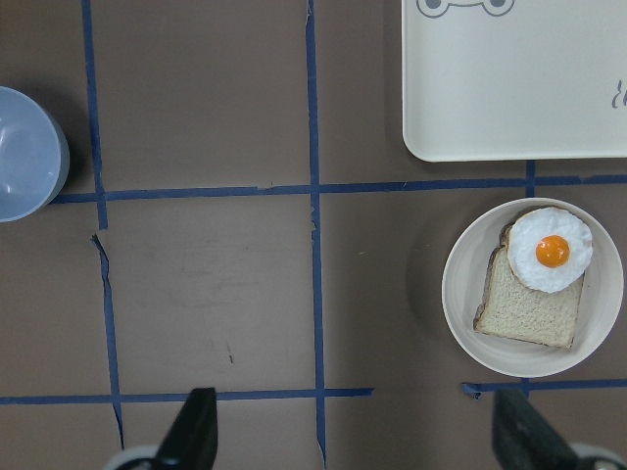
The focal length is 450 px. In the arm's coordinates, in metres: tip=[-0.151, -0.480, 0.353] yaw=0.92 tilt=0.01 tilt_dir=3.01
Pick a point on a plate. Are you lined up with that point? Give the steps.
Plate: at (464, 285)
Spot straight below the gripper: (328, 255)
Offset right in the picture ~ 0.156 m
Offset up in the picture ~ -0.036 m
Picture right, in the arm's axes = (cos(yaw), sin(yaw)) = (cos(0.92), sin(0.92)) = (0.606, 0.796)
Picture up, in the arm's axes = (-sin(yaw), cos(yaw)) = (-0.796, 0.606)
Move = offset right * picture right + offset up * picture up = 0.156 * (0.606, 0.796) + (-0.036) * (-0.796, 0.606) = (0.123, 0.102) m
Target = tip + move = (-0.151, -0.480) + (0.123, 0.102) = (-0.028, -0.378) m
Distance to move = sqrt(0.123**2 + 0.102**2) = 0.160 m
Lined up (within 0.02 m)? 0.160 >= 0.02, so no
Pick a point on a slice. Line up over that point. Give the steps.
Slice: at (525, 313)
Spot straight below the gripper: (328, 255)
Offset right in the picture ~ 0.219 m
Offset up in the picture ~ -0.065 m
Picture right, in the arm's axes = (cos(yaw), sin(yaw)) = (cos(0.92), sin(0.92)) = (0.606, 0.796)
Picture up, in the arm's axes = (-sin(yaw), cos(yaw)) = (-0.796, 0.606)
Move = offset right * picture right + offset up * picture up = 0.219 * (0.606, 0.796) + (-0.065) * (-0.796, 0.606) = (0.184, 0.135) m
Target = tip + move = (-0.151, -0.480) + (0.184, 0.135) = (0.033, -0.345) m
Distance to move = sqrt(0.184**2 + 0.135**2) = 0.228 m
Already lined up (within 0.02 m)? 0.228 >= 0.02, so no
